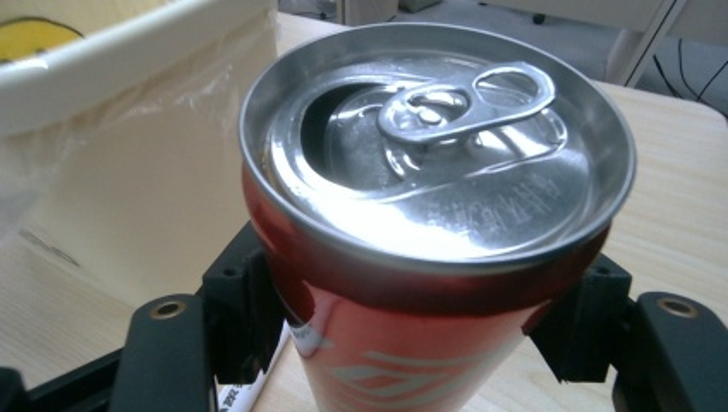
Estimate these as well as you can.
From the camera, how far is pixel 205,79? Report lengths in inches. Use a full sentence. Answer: Pixel 205,79 has a depth from the camera of 6.3 in.
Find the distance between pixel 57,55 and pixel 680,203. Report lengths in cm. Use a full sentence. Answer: The straight-line distance between pixel 57,55 and pixel 680,203 is 37.3 cm.
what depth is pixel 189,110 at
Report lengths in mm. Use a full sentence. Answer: Seen from the camera, pixel 189,110 lies at a depth of 158 mm.
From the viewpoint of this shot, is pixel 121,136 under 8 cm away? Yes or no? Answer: No.
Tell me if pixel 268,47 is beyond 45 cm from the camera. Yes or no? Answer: No.
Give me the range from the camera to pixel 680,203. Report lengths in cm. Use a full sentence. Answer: Along the camera's viewing axis, pixel 680,203 is 27.8 cm out.
